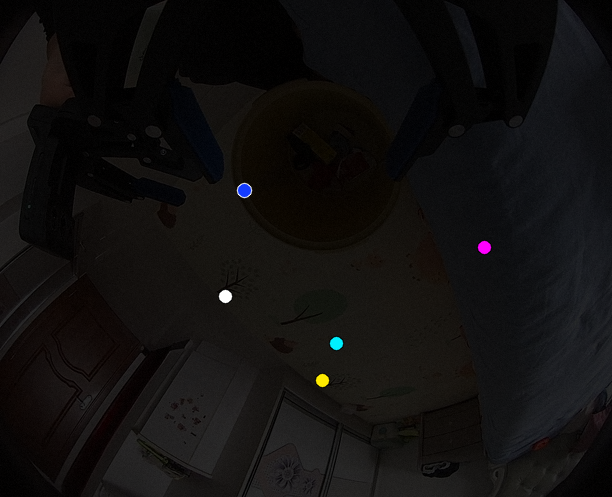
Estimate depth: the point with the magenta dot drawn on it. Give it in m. 0.134 m
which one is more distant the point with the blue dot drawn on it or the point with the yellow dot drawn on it the point with the yellow dot drawn on it
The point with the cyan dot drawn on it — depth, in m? 0.903 m
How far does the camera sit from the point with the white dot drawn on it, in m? 0.938 m
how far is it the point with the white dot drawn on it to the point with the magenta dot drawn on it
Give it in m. 0.956 m
